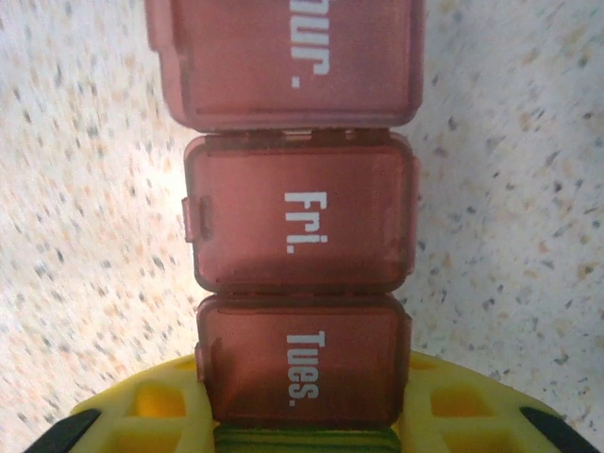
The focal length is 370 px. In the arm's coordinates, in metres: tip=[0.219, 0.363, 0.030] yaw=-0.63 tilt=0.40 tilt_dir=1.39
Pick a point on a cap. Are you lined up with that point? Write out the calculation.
Cap: at (286, 360)
Going straight down, the gripper lands at: (308, 367)
Error right in the image ~ 0.001 m
Error up in the image ~ 0.013 m
Image right, in the arm's axes = (cos(yaw), sin(yaw)) = (cos(-0.63), sin(-0.63)) = (0.808, -0.589)
Image up, in the arm's axes = (-sin(yaw), cos(yaw)) = (0.589, 0.808)
Move = error right * image right + error up * image up = 0.001 * (0.808, -0.589) + 0.013 * (0.589, 0.808) = (0.008, 0.010) m
New position = tip + move = (0.219, 0.363) + (0.008, 0.010) = (0.227, 0.373) m
Distance to move = sqrt(0.008**2 + 0.010**2) = 0.013 m
Lined up (within 0.02 m)? 0.013 < 0.02, so yes
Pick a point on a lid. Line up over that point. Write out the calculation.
Lid: at (294, 212)
Going straight down, the gripper lands at: (308, 367)
Error right in the image ~ 0.003 m
Error up in the image ~ 0.040 m
Image right, in the arm's axes = (cos(yaw), sin(yaw)) = (cos(-0.63), sin(-0.63)) = (0.808, -0.589)
Image up, in the arm's axes = (-sin(yaw), cos(yaw)) = (0.589, 0.808)
Move = error right * image right + error up * image up = 0.003 * (0.808, -0.589) + 0.040 * (0.589, 0.808) = (0.026, 0.031) m
New position = tip + move = (0.219, 0.363) + (0.026, 0.031) = (0.245, 0.394) m
Distance to move = sqrt(0.026**2 + 0.031**2) = 0.040 m
Already lined up (within 0.02 m)? 0.040 >= 0.02, so no
